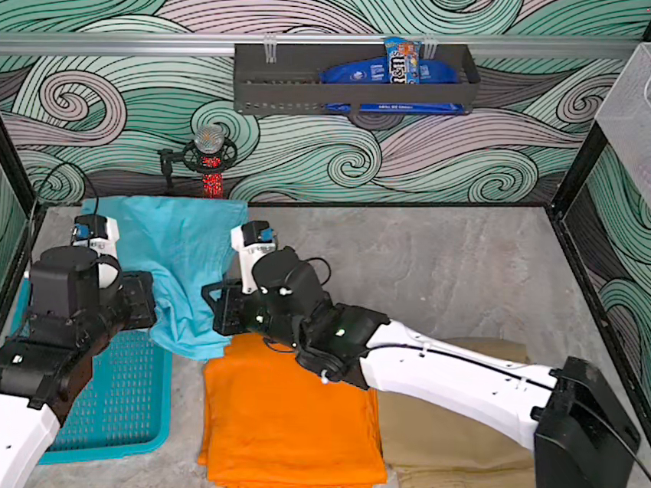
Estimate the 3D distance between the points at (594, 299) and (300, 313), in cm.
82.0
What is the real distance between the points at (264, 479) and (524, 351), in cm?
49.3
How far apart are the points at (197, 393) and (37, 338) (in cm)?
43.7
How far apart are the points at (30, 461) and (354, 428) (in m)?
0.533
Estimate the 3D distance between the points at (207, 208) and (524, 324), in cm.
63.0
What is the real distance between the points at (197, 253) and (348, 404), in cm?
34.2
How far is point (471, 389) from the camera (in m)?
0.510
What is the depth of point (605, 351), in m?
1.008
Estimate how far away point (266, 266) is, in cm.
62.7
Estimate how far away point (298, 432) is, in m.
0.870
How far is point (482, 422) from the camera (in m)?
0.526
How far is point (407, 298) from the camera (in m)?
1.085
